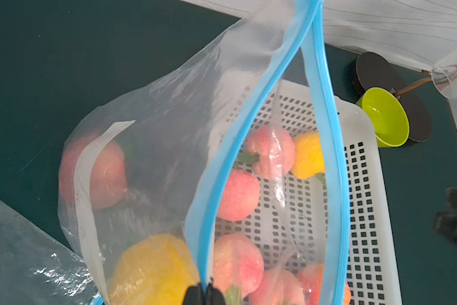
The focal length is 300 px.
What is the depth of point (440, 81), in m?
0.459
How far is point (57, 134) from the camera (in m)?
0.394
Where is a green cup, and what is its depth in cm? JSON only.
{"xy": [383, 122], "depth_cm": 59.4}
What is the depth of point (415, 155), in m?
0.623
